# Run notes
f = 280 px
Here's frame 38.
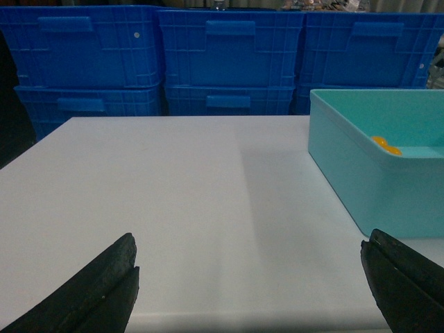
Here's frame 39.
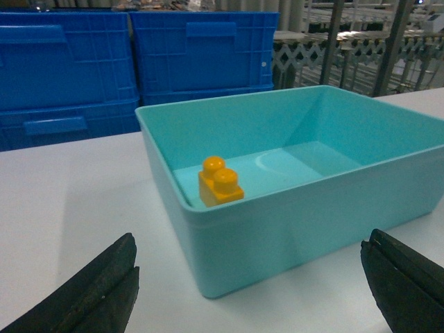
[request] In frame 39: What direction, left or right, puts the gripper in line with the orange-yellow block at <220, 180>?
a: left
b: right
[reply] a
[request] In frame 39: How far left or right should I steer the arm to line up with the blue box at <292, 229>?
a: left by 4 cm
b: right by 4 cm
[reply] b
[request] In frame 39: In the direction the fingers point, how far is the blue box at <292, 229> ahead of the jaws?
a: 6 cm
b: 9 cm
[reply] b
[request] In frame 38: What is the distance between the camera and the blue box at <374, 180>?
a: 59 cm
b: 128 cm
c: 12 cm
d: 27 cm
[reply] d
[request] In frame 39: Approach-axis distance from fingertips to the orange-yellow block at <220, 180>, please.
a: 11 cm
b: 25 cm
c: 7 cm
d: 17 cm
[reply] d
